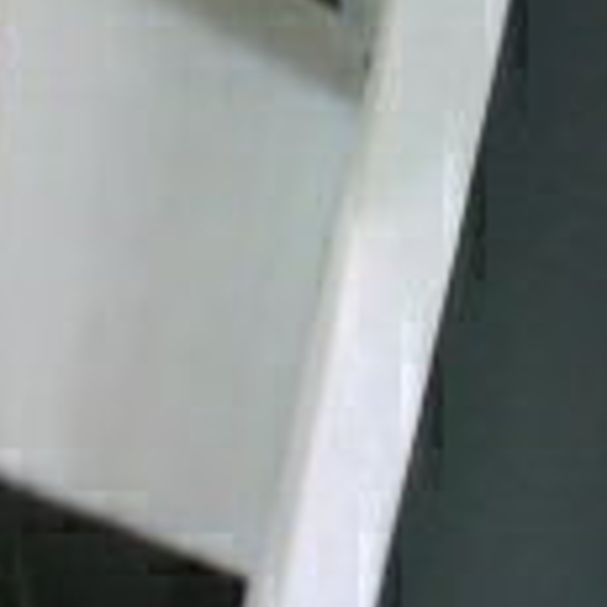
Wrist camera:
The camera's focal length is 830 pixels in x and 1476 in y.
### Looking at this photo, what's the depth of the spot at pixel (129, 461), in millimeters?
93

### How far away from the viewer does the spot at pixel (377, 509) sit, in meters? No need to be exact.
0.18

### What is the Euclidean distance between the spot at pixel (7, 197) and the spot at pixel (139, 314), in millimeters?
15

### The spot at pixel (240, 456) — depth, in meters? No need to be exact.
0.09

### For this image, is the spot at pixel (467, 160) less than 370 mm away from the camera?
Yes.

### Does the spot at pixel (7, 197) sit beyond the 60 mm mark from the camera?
Yes.

